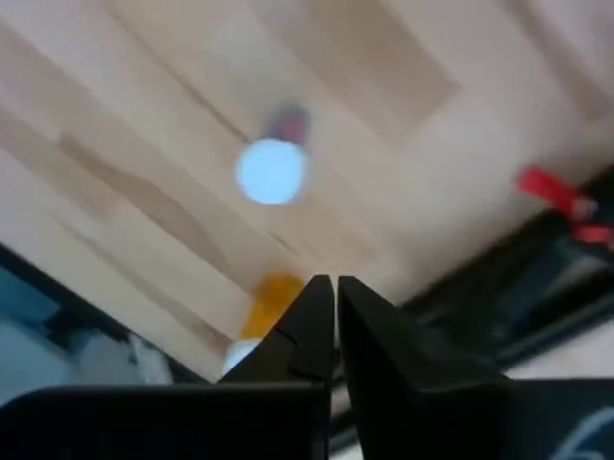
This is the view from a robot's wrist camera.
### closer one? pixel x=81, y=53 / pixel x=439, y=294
pixel x=81, y=53

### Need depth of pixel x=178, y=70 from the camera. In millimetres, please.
208

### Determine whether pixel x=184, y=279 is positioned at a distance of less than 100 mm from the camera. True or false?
false

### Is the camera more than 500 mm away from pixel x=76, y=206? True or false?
false

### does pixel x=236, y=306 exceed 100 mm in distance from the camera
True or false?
true

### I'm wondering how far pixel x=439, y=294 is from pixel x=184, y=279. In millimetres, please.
166

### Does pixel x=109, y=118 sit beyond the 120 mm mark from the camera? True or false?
true

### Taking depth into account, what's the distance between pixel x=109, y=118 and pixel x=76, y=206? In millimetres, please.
70

